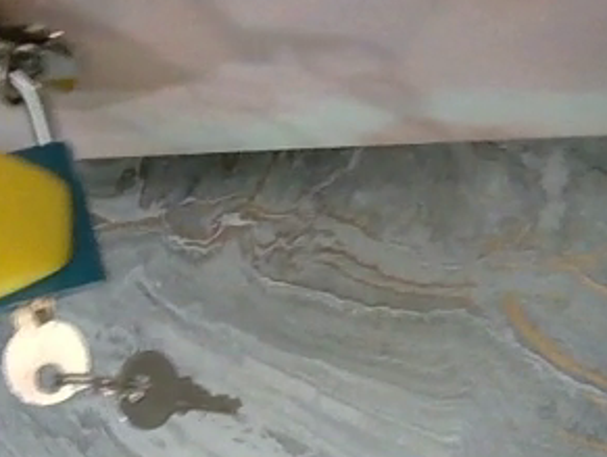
Relative to the camera, the blue padlock at (84, 222) sits at a depth of 13.4 centimeters.
The silver round-headed key at (40, 364) lies at roughly 13.3 centimeters from the camera.
Of pixel (159, 74) and pixel (439, 311), the one in front from the camera's view is pixel (159, 74).
Taking depth into account, the silver round-headed key at (40, 364) and the blue padlock at (84, 222) are 2.5 centimeters apart.
The marble tabletop at (545, 376) and pixel (159, 74) are 9.5 centimeters apart.
